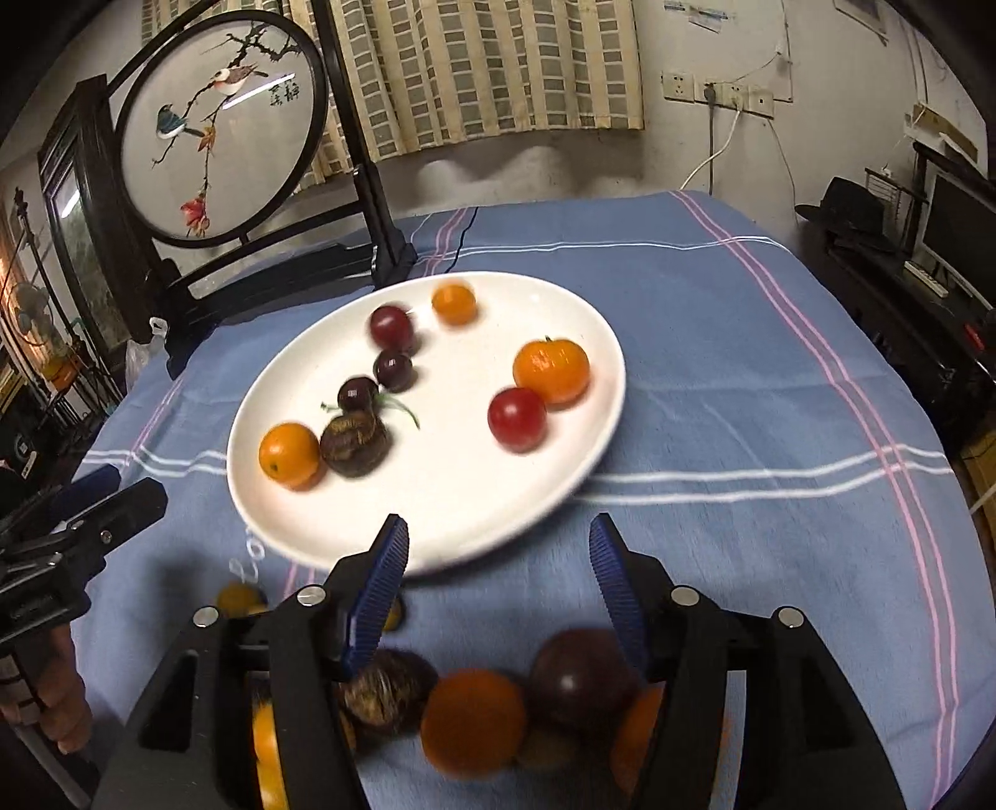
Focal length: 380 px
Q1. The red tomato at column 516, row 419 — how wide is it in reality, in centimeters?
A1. Around 3.0 cm

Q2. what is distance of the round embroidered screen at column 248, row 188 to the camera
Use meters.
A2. Around 0.715 m

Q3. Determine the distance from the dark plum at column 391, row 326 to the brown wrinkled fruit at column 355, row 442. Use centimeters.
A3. Around 9.6 cm

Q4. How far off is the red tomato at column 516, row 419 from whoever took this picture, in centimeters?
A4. Around 19.0 cm

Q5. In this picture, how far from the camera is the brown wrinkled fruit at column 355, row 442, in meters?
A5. Around 0.197 m

